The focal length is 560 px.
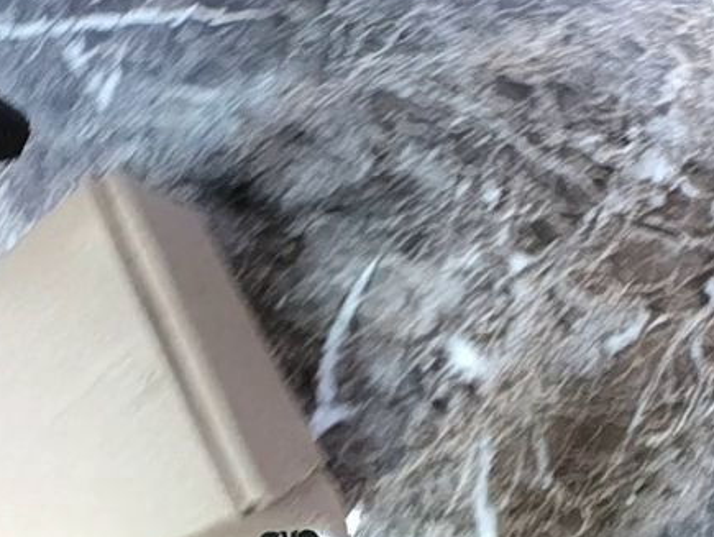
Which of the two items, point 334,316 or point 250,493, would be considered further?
point 334,316

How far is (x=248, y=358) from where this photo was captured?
14.2cm

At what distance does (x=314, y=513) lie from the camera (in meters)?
0.144

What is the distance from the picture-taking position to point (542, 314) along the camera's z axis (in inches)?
6.04

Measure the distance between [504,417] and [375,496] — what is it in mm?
44

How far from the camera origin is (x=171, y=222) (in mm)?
140

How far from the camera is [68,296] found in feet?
0.414

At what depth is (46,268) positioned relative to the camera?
0.421 feet

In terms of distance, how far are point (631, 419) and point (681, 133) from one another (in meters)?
0.085

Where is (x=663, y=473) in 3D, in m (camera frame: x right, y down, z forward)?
(0.090, 0.058, 0.139)

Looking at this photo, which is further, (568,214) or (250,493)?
(568,214)

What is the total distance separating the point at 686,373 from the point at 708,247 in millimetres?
37

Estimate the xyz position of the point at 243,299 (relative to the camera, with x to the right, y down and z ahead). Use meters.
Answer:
(-0.035, 0.010, 0.172)

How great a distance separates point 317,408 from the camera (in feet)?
0.534

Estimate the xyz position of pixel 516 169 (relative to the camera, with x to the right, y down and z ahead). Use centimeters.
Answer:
(4.7, -2.9, 16.0)

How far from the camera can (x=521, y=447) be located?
150 mm

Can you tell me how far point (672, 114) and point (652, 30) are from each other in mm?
29

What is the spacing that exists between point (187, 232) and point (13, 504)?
0.091 m

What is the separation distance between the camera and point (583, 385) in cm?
14.8

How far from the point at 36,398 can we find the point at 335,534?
0.308 feet
